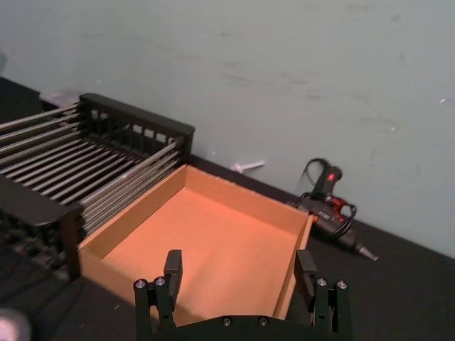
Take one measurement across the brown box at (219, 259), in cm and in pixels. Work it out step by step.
Real size ≈ 20.2 cm
Edge pixels: (114, 217), (292, 289)
Size in pixels = √((292 − 114)² + (289 − 217)²) = 192 px
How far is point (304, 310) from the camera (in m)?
0.296
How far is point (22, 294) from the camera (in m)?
0.257
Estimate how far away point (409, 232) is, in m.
0.438
